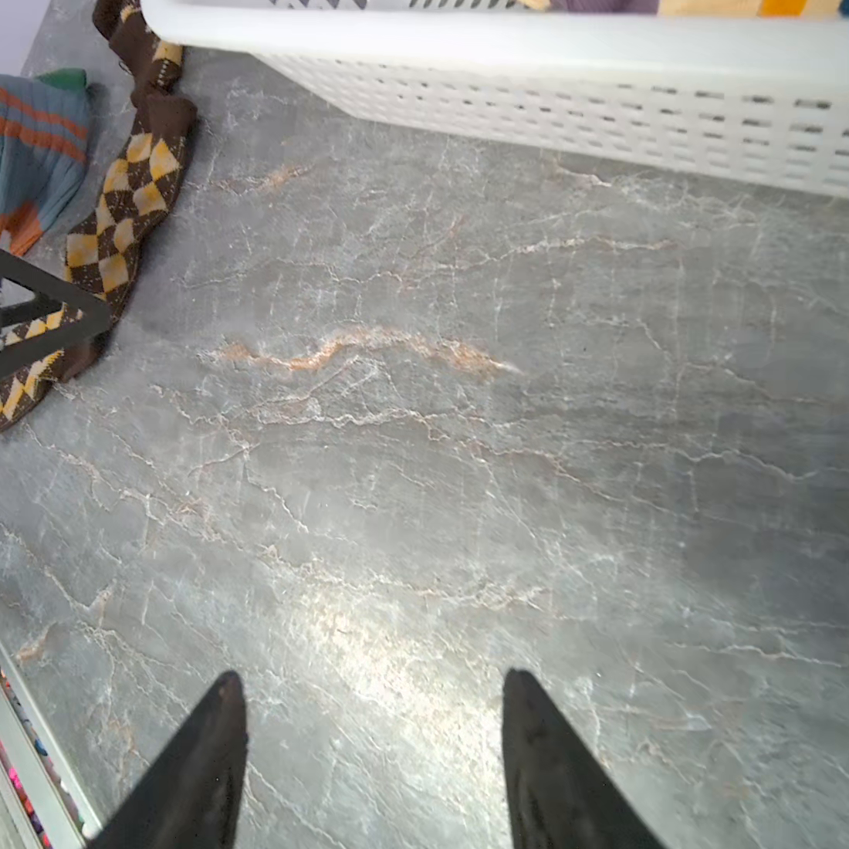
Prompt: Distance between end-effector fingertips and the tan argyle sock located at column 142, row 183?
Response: It measures 361 mm.

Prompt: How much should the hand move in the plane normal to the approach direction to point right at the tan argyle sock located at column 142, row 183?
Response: Go 159 mm to the left and 59 mm up.

